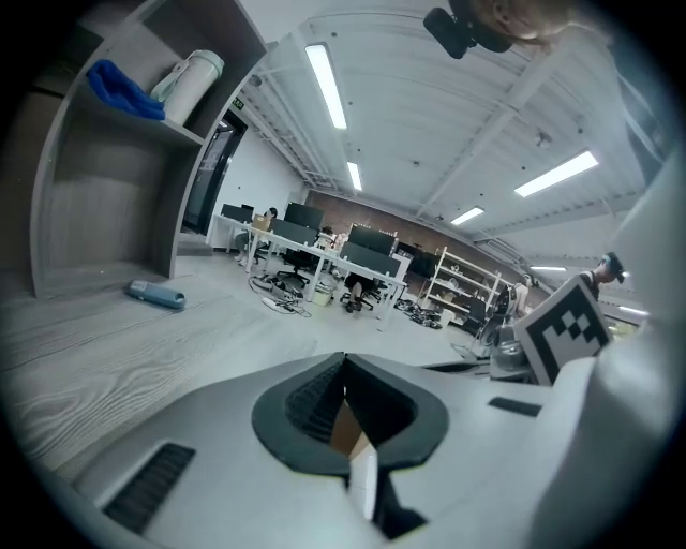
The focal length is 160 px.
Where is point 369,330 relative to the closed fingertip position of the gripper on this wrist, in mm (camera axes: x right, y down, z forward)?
(376, 713, 2034)

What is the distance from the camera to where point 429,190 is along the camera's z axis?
10.251 feet

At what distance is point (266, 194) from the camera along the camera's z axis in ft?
11.75

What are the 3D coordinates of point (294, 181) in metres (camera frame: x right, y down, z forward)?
(-1.379, -2.745, 4.270)

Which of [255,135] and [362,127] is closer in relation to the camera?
[362,127]

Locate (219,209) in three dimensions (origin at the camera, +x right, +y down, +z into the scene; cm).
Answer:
(-240.1, -129.3, 262.0)

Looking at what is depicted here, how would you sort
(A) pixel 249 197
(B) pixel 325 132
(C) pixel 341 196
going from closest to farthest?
(B) pixel 325 132 → (A) pixel 249 197 → (C) pixel 341 196

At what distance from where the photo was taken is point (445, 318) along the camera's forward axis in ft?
12.65

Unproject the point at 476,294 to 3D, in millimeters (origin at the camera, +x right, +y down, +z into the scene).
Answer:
(3992, 567, 3963)

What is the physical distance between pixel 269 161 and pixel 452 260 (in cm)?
553.4

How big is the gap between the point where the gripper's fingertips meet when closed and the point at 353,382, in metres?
0.02

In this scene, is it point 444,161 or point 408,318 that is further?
point 408,318

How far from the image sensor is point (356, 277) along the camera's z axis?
2.60m

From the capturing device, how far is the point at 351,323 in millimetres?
2177

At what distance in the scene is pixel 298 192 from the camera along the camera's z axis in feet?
15.27

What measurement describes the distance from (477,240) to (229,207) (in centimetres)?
622.7

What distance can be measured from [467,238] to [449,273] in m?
1.31

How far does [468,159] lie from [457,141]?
0.989ft

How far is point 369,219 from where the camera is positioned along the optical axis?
180.76 inches

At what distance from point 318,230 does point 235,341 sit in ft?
7.42

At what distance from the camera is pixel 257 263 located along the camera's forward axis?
325.1 centimetres

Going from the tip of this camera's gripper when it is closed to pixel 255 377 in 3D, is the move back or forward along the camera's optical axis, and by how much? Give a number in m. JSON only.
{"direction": "back", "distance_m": 0.042}

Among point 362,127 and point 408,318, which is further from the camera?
point 408,318

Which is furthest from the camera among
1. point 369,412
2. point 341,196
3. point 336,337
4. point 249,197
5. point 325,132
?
point 341,196

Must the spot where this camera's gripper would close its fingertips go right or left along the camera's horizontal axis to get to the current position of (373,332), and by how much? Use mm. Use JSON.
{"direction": "right", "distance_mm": 435}

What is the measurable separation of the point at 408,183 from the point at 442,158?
121.7 centimetres

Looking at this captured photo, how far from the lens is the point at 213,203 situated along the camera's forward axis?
2452 mm
